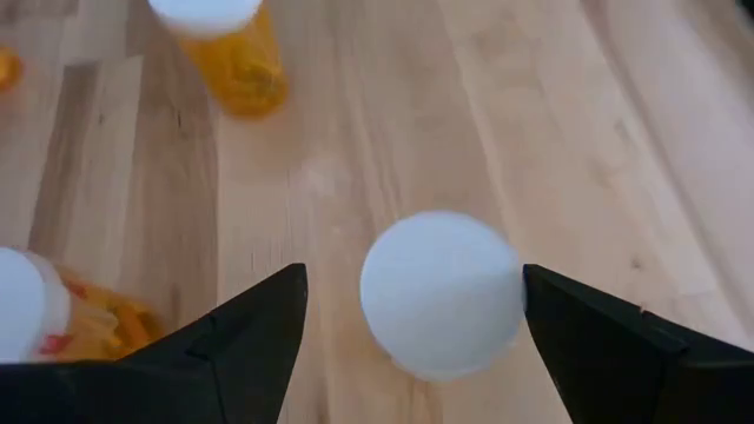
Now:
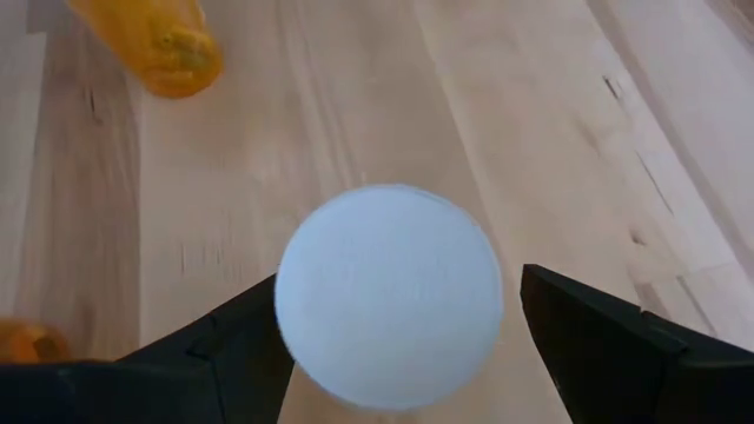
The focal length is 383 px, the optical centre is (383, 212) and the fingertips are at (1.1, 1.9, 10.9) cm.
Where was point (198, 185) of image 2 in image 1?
[266, 194]
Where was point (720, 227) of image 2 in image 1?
[709, 259]
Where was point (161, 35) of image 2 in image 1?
[242, 68]
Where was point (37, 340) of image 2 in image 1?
[139, 313]
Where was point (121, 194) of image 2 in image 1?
[203, 198]
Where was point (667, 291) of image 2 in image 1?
[659, 311]
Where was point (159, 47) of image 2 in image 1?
[239, 77]
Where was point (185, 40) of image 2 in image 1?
[261, 72]
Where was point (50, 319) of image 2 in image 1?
[147, 297]
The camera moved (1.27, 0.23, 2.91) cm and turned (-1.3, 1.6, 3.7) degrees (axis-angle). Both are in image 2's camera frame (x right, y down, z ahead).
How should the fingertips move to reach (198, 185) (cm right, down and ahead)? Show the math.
Match in image 1: (266, 194)
Lens distortion: small
Without the rotation = (266, 194) rotated by (1.3, -1.6, -3.7) degrees = (253, 193)
Disparity in x = 253 − 198 = 55 px
Pixels from centre = 253 − 383 = -130 px
Depth = (focal length × move right − pixels from centre × move ahead) ÷ disparity = (383 × 1.27 − (-130) × 2.91) ÷ 55 = (486.41 − (-378.3)) ÷ 55 = 864.71 ÷ 55 = 15.7 cm
Right of the camera = (x − centre x) × depth ÷ focal length = (198 − 383) × 15.7 ÷ 383 = -7.6 cm
Down from the camera = (y − centre y) × depth ÷ focal length = (185 − 212) × 15.7 ÷ 383 = -1.1 cm
Offset = (right, down, depth) − fingertips = (-7.6, -1.1, 15.7) − (1.1, 1.9, 10.9) = (-8.7, -3.0, 4.8) cm
If I closed now, would that point be between the fingertips? no
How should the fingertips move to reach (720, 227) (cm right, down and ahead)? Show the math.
Match in image 1: (709, 259)
Lens distortion: small
Without the rotation = (709, 259) rotated by (1.3, -1.6, -3.7) degrees = (692, 229)
Disparity in x = 692 − 720 = -28 px
Pixels from centre = 692 − 383 = 309 px
Depth = (focal length × move right − pixels from centre × move ahead) ÷ disparity = (383 × 1.27 − 309 × 2.91) ÷ (-28) = (486.41 − 899.19) ÷ (-28) = -412.78 ÷ (-28) = 14.7 cm
Right of the camera ≈ 13.1 cm
Down from the camera ≈ 0.6 cm
Offset = (right, down, depth) − fingertips = (13.1, 0.6, 14.7) − (1.1, 1.9, 10.9) = (12.0, -1.3, 3.8) cm
If I closed now, would that point be between the fingertips? no
